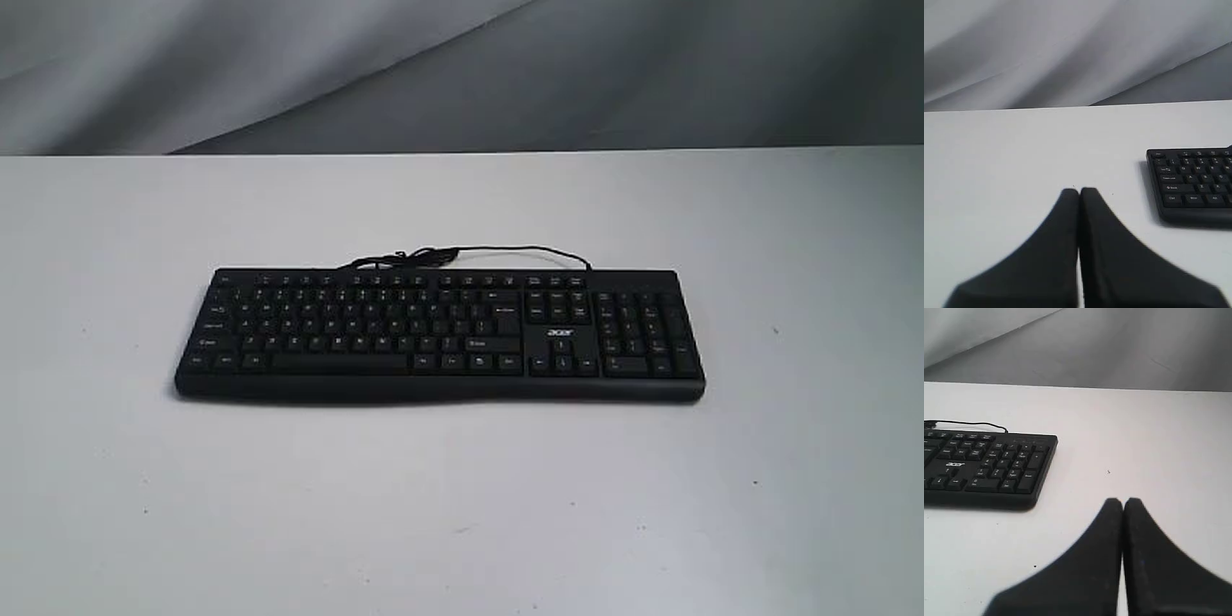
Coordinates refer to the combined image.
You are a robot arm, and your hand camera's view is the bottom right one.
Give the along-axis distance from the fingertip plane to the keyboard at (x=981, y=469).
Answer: 9.5 inches
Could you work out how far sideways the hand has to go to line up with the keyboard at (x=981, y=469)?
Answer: 6.3 inches left
